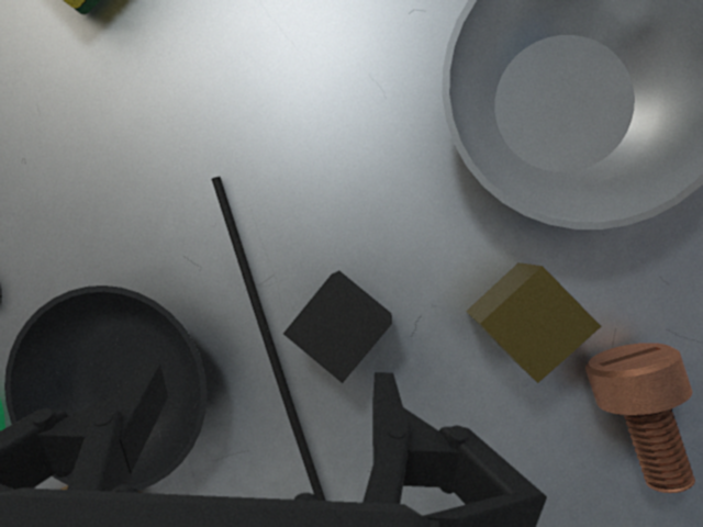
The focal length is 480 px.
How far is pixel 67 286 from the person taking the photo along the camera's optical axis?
256 millimetres

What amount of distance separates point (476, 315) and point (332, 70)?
0.138 meters

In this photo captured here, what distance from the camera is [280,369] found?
244 mm

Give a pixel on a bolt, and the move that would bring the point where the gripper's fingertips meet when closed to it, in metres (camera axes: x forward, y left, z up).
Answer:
[647, 391], offset (0.054, -0.145, -0.016)

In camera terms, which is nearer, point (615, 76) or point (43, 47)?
point (615, 76)

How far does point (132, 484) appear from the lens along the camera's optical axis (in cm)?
22.8

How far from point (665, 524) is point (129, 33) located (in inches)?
14.25

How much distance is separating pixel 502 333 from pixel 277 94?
0.515 ft

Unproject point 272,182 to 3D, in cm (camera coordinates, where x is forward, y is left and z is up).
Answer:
(24.5, 4.0, 4.1)

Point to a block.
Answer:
(533, 318)

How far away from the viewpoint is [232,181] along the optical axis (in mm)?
247

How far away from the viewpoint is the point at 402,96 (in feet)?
0.782

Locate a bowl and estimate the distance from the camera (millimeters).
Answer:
[100, 359], 252 millimeters

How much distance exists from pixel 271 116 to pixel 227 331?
111 millimetres

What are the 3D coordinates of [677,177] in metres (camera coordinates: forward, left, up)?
(0.203, -0.137, 0.036)

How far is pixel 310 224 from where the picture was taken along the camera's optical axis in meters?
0.244

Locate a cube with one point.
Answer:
[339, 325]

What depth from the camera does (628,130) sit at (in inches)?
8.91

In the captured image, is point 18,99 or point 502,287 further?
point 18,99

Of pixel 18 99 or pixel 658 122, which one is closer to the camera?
pixel 658 122

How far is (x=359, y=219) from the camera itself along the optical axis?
0.795ft
